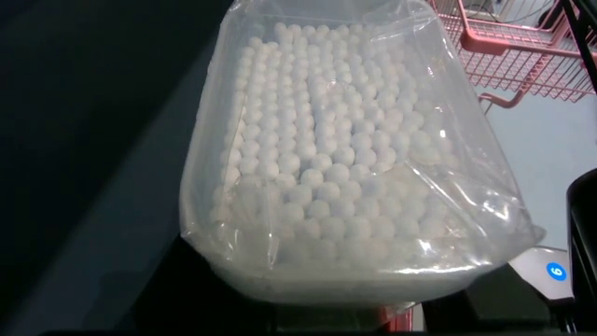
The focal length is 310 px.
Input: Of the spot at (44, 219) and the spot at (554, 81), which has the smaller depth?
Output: the spot at (44, 219)
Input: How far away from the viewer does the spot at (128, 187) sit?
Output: approximately 154mm
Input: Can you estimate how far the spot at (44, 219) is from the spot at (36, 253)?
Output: approximately 16mm
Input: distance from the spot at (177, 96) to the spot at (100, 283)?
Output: approximately 113mm
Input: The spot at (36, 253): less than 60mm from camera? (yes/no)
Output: no
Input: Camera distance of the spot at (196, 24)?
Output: approximately 238mm
